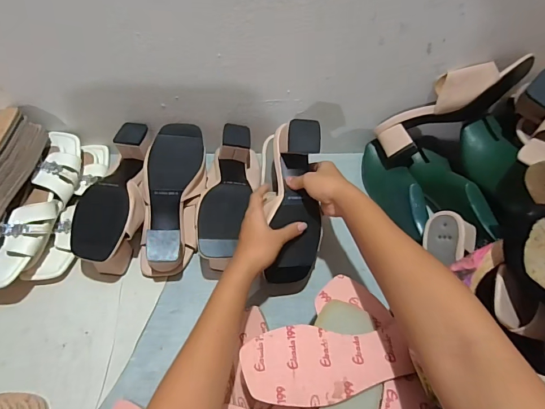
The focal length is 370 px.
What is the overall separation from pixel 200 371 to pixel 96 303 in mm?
283

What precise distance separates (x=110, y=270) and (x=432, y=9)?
1.916 feet

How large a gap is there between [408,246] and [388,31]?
295 mm

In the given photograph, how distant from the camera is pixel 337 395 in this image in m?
0.40

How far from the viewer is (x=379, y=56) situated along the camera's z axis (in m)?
0.53

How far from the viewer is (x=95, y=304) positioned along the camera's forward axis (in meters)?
0.57

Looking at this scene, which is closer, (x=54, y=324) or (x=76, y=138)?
(x=54, y=324)

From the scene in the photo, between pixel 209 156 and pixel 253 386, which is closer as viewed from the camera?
pixel 253 386

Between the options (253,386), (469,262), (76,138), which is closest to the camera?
(253,386)

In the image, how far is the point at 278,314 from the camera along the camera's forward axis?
55.9 centimetres

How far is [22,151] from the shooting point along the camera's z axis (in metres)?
0.56

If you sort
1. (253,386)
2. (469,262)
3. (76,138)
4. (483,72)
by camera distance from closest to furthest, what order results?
(253,386)
(469,262)
(483,72)
(76,138)

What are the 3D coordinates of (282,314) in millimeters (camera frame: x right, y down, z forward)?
(15, 166, 559)

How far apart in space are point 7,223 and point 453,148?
2.398 feet

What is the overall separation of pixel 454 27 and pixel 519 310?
1.206 feet

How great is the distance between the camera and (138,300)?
56.6 cm

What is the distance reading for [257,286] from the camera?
1.913ft

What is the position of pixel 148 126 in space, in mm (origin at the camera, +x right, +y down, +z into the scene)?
(-216, -135, 641)

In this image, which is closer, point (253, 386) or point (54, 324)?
point (253, 386)

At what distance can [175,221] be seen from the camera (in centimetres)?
58.0

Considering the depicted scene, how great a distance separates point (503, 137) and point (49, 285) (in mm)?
755

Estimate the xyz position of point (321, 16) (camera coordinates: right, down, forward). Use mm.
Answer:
(61, -238, 465)

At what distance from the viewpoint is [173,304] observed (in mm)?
570
